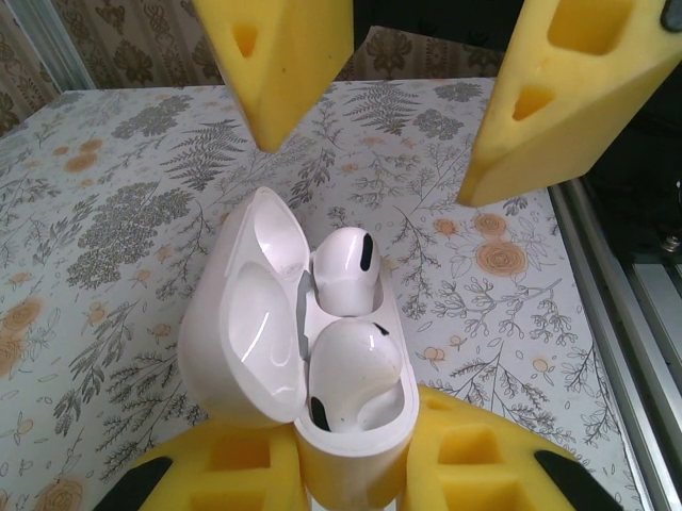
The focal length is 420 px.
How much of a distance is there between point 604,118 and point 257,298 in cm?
6.6

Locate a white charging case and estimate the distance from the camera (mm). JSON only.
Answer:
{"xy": [250, 341], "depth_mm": 66}

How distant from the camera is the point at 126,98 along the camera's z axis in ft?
2.091

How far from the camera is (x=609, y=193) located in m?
0.362

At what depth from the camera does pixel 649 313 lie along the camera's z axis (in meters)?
0.291

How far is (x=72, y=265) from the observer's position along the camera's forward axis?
1.235 ft

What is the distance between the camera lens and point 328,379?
0.238 ft

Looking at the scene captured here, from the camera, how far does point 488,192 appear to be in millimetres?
72

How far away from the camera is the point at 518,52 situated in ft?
0.213

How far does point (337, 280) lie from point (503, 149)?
0.044 meters

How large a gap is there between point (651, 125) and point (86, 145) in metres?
0.619

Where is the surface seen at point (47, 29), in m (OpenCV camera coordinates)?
(-0.464, -0.355, 0.643)

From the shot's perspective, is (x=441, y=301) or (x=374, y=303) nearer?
(x=374, y=303)

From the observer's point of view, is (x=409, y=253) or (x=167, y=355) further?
(x=409, y=253)

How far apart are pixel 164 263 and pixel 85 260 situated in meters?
0.080

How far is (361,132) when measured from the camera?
49.4 cm

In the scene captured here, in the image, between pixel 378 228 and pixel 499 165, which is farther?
pixel 378 228

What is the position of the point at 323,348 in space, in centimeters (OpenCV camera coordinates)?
(-0.4, 1.7, 7.5)
